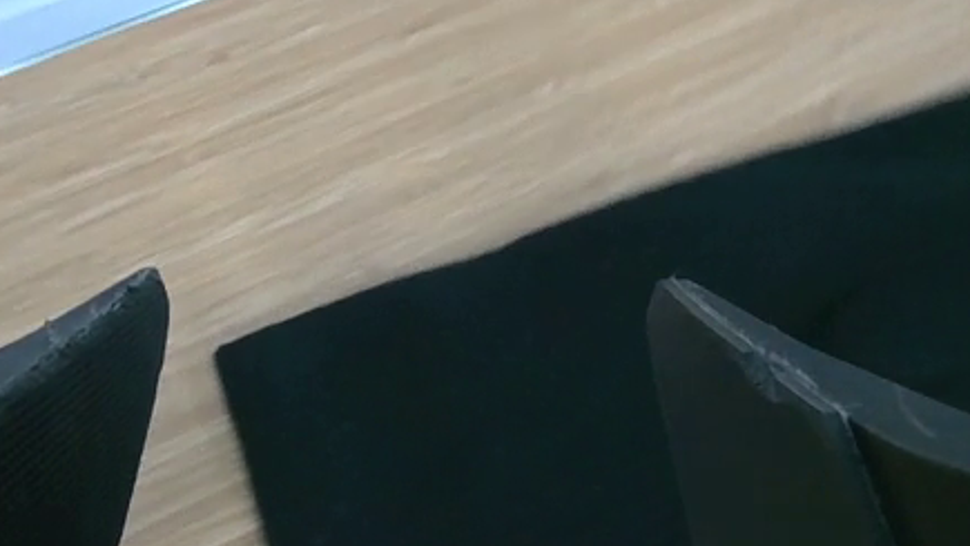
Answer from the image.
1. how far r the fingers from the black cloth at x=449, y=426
Something like 16.1 cm.
